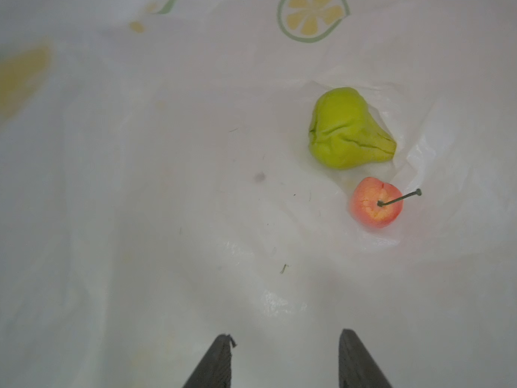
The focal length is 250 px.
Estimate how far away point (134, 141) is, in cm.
28.9
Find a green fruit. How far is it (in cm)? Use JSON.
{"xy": [347, 131], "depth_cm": 20.7}
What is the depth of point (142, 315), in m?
0.208
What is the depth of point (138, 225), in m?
0.242
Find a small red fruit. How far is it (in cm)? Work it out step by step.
Location: (375, 207)
Opposite edges: (377, 227), (389, 183)
Apparent span = √((389 − 377)² + (227 − 183)²) = 46 px
Actual span ≈ 3.7 cm
Depth = focal length × actual span / apparent span = 250 × 3.7 / 46 = 20.1 cm
